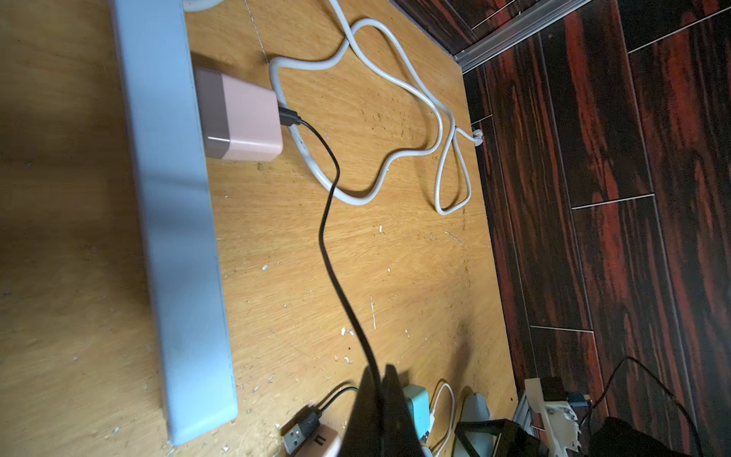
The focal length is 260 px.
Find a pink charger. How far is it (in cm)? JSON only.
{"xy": [237, 107], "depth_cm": 14.7}
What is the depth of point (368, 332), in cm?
26.1
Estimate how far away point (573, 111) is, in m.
0.48
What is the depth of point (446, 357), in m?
0.37
